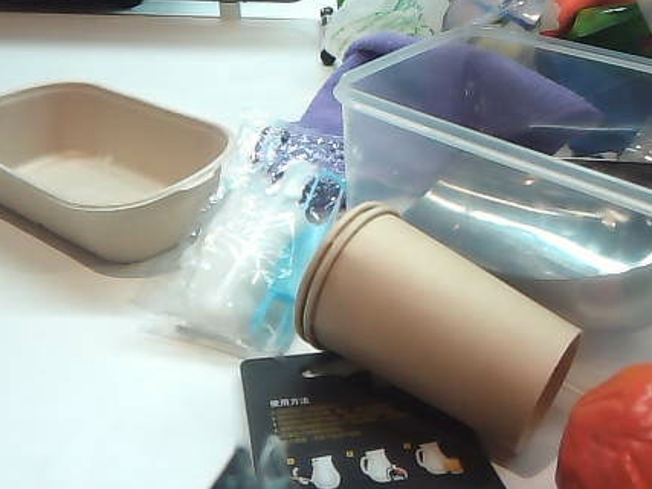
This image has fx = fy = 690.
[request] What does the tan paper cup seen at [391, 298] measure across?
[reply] 0.058 m
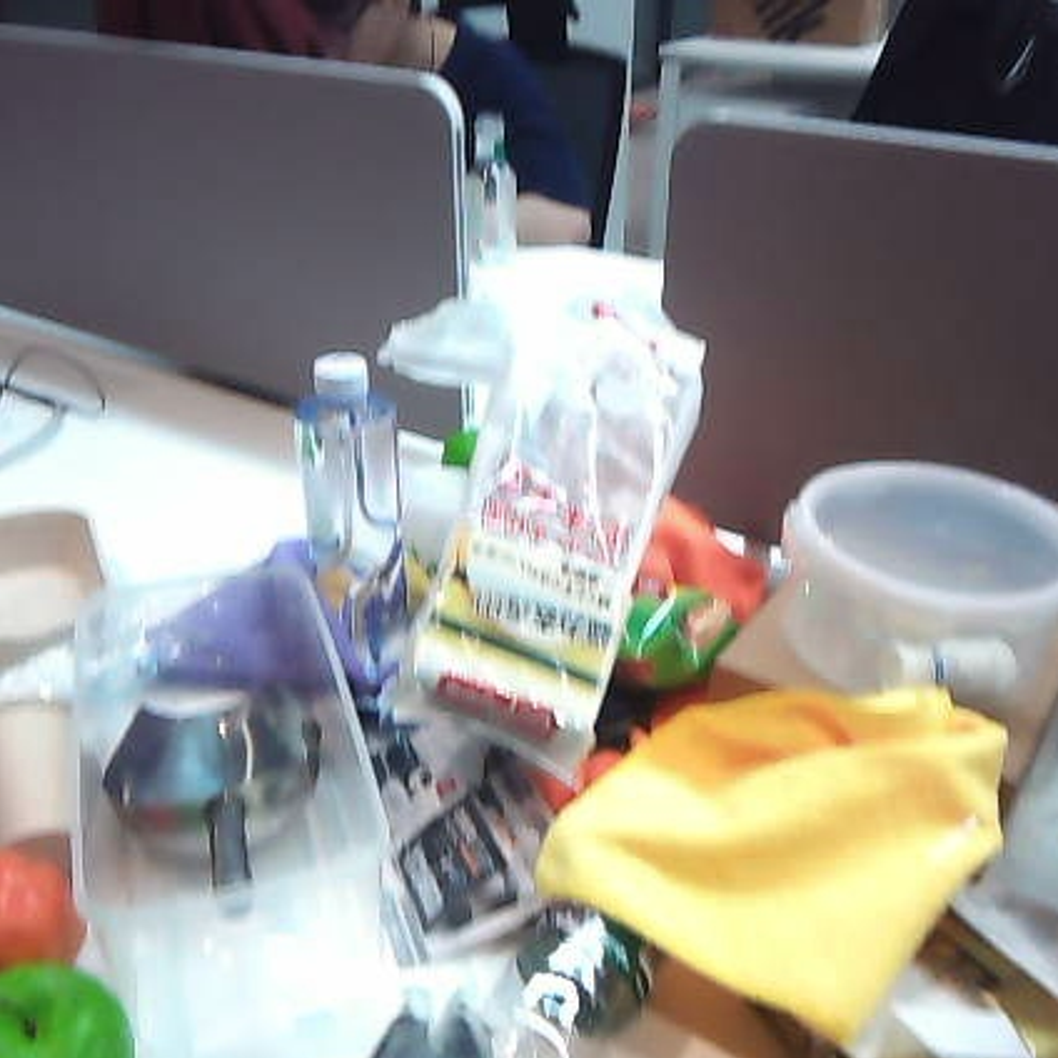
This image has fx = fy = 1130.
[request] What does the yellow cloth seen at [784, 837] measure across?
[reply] 0.170 m
